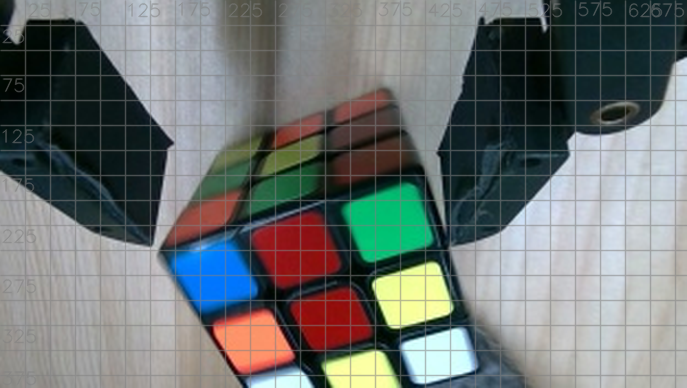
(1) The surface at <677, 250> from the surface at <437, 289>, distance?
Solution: 121 millimetres or so.
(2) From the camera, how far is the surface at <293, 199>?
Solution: About 85 millimetres from the camera.
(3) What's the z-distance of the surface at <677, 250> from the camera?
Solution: 164 millimetres from the camera.
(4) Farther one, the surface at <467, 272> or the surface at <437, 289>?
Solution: I think the surface at <467, 272>.
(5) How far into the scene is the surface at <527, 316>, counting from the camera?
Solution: Roughly 176 millimetres from the viewpoint.
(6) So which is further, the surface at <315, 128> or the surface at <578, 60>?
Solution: The surface at <315, 128>, it's more distant.
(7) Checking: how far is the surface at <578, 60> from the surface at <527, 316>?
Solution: That's roughly 138 millimetres.
